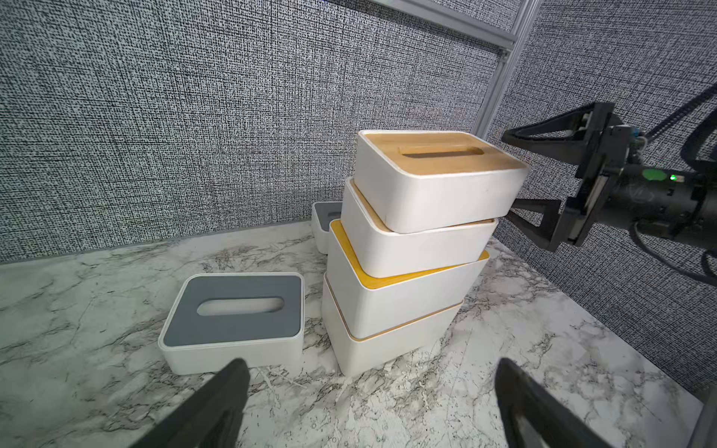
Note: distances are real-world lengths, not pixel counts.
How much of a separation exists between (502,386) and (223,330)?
0.35 meters

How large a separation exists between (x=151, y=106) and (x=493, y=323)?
2.450 feet

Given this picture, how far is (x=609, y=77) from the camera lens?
0.56m

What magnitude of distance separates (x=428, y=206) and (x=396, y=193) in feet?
0.12

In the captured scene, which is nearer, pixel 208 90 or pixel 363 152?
pixel 363 152

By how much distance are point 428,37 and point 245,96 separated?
0.44m

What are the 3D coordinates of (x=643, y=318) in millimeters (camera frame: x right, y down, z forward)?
(631, 191, 569)

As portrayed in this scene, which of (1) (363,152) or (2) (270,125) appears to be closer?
(1) (363,152)

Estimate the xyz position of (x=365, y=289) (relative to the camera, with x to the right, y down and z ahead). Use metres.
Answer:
(-0.001, 0.061, 0.270)

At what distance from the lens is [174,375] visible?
0.33 m

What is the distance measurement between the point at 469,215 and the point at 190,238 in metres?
0.58

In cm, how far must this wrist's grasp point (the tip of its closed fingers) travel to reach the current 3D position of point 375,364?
32.6

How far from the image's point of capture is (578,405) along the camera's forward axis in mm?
414

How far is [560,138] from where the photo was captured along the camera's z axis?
8.78 inches

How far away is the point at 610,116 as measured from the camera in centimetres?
22.0

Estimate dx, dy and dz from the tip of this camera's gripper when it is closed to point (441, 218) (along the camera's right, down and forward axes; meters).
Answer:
(0.077, -0.060, 0.162)

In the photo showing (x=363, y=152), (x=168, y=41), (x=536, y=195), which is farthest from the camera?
(x=536, y=195)

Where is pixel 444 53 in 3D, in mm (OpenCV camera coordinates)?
(201, -419, 640)

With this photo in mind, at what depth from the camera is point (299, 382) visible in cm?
35.8

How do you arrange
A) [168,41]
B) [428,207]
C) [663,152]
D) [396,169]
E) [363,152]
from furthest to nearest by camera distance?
[663,152], [168,41], [363,152], [428,207], [396,169]

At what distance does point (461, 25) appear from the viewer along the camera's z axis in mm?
582

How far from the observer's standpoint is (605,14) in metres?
0.56

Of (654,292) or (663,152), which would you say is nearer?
(663,152)

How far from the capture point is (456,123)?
795 millimetres

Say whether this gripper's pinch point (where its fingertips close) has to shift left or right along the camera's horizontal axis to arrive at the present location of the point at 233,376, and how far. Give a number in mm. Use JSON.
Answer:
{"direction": "left", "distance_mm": 45}

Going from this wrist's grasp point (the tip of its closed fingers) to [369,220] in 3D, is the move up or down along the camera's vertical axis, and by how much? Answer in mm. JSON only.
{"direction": "up", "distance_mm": 59}

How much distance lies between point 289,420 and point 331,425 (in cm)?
5.5
